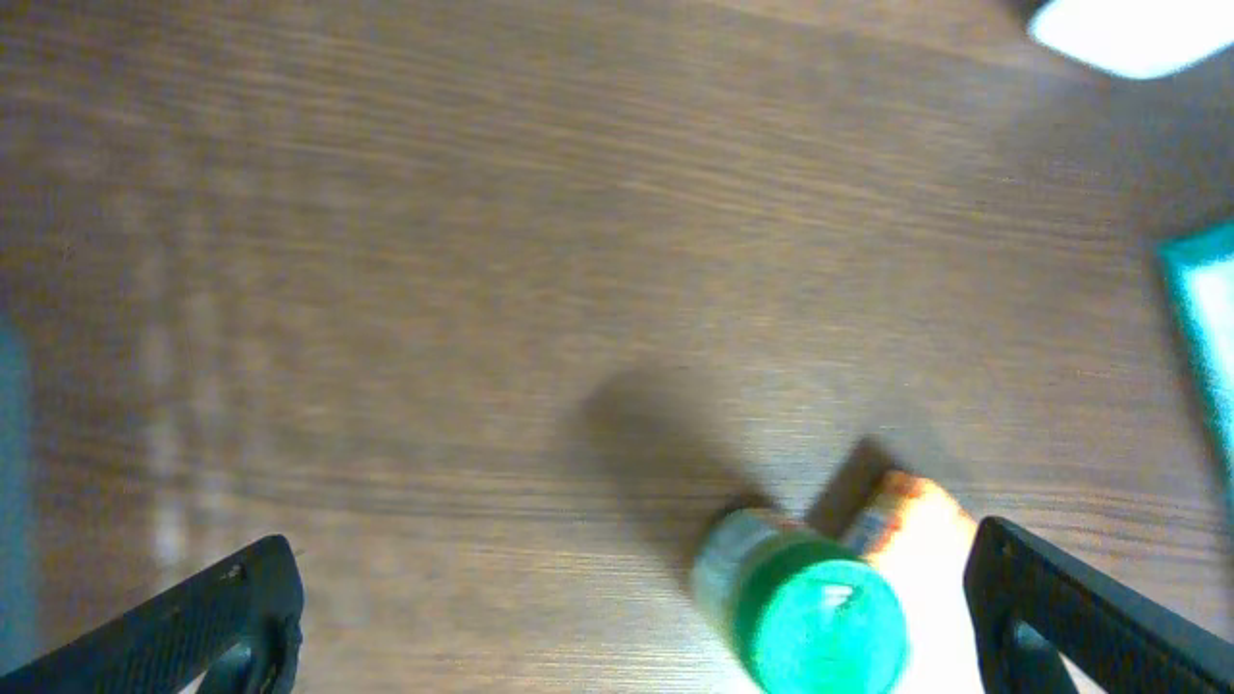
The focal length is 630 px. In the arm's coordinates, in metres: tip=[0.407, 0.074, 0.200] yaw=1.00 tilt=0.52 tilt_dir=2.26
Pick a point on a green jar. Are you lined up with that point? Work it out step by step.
Green jar: at (803, 610)
Going straight down, the gripper lands at: (541, 432)
Gap right in the image ≈ 0.094 m
Gap up in the image ≈ -0.060 m
Image right, in the arm's axes = (cos(yaw), sin(yaw)) = (cos(1.00), sin(1.00)) = (0.540, 0.841)
Image up, in the arm's axes = (-sin(yaw), cos(yaw)) = (-0.841, 0.540)
Move = gap right × image right + gap up × image up = 0.094 × (0.540, 0.841) + (-0.060) × (-0.841, 0.540) = (0.101, 0.047) m
Goal = tip + move = (0.407, 0.074) + (0.101, 0.047) = (0.508, 0.121) m
Length of the move = √(0.101² + 0.047²) = 0.111 m
Lined up (within 0.02 m)? 0.111 ≥ 0.02, so no
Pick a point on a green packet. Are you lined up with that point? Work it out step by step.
Green packet: at (1198, 257)
Going straight down, the gripper lands at: (541, 432)
Gap right in the image ≈ 0.381 m
Gap up in the image ≈ 0.099 m
Image right, in the arm's axes = (cos(yaw), sin(yaw)) = (cos(1.00), sin(1.00)) = (0.540, 0.841)
Image up, in the arm's axes = (-sin(yaw), cos(yaw)) = (-0.841, 0.540)
Move = gap right × image right + gap up × image up = 0.381 × (0.540, 0.841) + 0.099 × (-0.841, 0.540) = (0.122, 0.374) m
Goal = tip + move = (0.407, 0.074) + (0.122, 0.374) = (0.529, 0.448) m
Length of the move = √(0.122² + 0.374²) = 0.393 m
Lined up (within 0.02 m)? 0.393 ≥ 0.02, so no
